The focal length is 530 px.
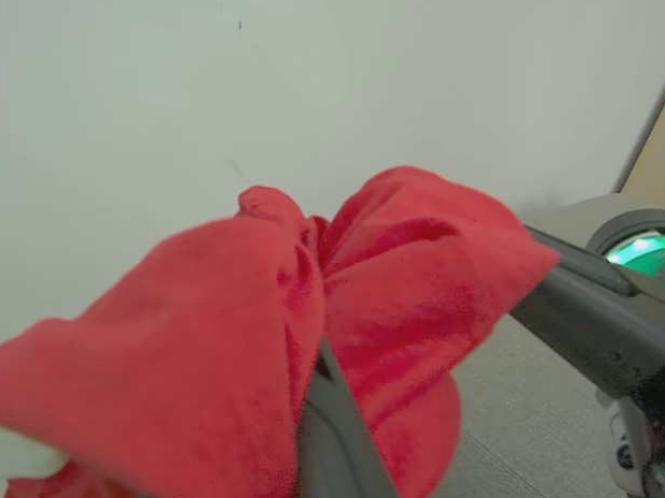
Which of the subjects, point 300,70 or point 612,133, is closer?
point 300,70

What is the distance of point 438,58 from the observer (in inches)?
32.38

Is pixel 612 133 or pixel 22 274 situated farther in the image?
pixel 612 133

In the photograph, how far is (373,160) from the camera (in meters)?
0.83

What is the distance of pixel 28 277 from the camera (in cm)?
51.4

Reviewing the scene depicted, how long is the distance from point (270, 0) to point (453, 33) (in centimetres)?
34.7

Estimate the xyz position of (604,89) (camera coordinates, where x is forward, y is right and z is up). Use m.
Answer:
(1.288, 0.610, 0.363)

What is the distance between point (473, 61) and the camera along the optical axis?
2.908 feet

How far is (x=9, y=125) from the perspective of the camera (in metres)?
0.44

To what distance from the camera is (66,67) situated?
1.484 ft

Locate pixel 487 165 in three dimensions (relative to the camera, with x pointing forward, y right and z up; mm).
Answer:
(1084, 296, 163)

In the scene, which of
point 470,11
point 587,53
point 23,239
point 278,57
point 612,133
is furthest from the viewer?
point 612,133

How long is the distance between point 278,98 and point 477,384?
1.301ft

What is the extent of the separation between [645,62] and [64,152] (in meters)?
1.39

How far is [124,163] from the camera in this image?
0.54 m

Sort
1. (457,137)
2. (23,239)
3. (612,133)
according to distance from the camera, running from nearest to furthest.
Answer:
(23,239)
(457,137)
(612,133)

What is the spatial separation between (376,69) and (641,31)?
0.86 m

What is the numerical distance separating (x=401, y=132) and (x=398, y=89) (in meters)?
0.07

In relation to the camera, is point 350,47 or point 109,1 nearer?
point 109,1

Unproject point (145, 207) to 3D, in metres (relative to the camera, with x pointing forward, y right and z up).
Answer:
(0.581, -0.216, 0.049)

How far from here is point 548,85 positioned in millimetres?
1095

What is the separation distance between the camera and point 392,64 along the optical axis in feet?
2.50

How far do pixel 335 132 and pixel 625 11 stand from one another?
800mm
